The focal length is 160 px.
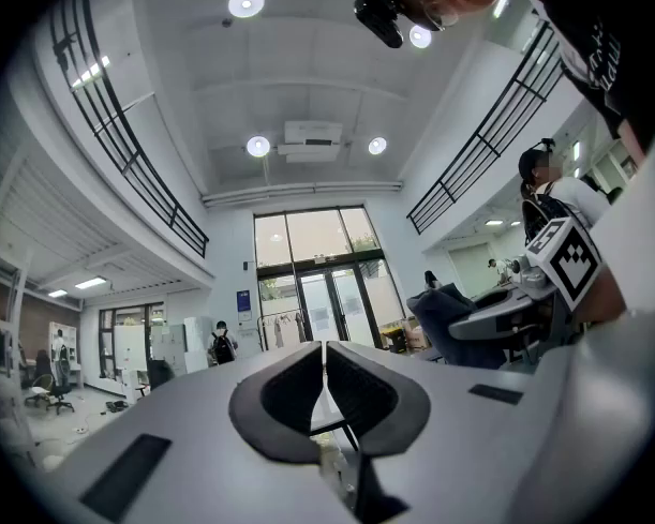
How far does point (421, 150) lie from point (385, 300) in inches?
173.20

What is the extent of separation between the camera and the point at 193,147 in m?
2.681

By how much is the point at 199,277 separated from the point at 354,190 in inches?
180.98

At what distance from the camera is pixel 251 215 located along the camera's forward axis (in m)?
4.069

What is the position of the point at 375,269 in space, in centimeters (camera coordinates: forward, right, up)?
(427.9, 130.3, -20.3)

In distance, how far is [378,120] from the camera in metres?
3.514

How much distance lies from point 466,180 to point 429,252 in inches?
89.01

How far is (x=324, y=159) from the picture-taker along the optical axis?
3.966 metres

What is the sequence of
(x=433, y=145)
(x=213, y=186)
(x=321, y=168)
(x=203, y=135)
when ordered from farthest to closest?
(x=321, y=168) → (x=213, y=186) → (x=433, y=145) → (x=203, y=135)

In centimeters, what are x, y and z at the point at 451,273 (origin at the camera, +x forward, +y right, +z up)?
(427.9, 381.4, -35.5)

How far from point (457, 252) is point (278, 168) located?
639.1cm

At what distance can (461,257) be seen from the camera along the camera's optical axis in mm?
4627

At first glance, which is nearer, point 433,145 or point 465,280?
point 433,145

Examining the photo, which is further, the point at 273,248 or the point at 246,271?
the point at 273,248

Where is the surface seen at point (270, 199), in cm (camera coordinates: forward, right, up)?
(425.5, -159.2, 175.8)

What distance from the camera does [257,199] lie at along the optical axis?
156.78 inches

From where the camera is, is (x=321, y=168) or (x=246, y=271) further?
(x=321, y=168)

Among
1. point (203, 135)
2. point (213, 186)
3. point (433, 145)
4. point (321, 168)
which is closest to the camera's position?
point (203, 135)

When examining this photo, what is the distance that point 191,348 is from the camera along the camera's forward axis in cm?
229.3

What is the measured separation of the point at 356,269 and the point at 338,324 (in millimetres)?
1451

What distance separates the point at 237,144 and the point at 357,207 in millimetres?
3978

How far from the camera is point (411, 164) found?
14.122ft

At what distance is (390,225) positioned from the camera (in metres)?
4.596
